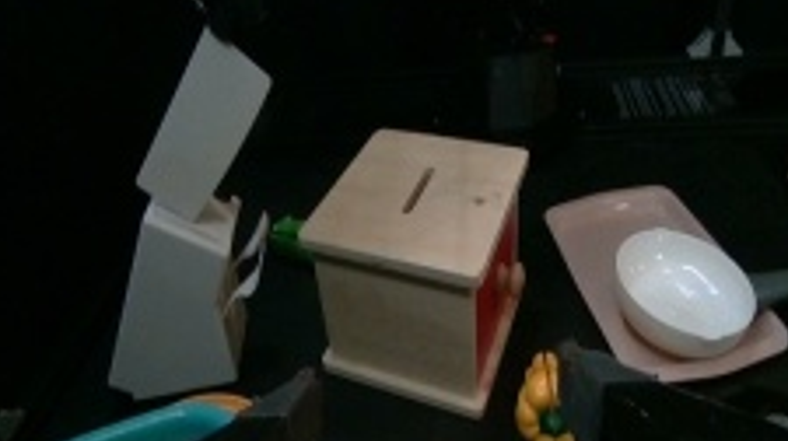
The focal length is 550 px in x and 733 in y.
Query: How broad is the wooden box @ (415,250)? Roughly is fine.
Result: 174 mm
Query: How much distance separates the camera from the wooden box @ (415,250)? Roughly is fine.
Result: 361 mm
